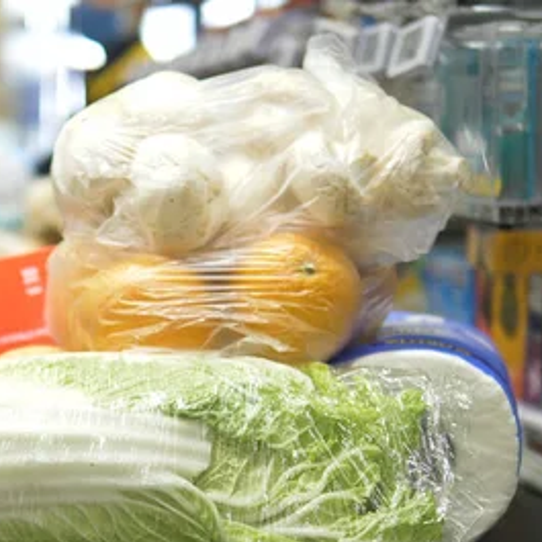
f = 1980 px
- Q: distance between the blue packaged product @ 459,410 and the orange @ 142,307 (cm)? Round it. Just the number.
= 18
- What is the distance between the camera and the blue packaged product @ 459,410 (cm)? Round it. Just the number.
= 104
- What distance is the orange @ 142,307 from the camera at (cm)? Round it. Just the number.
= 106
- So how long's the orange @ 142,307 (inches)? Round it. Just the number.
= 3
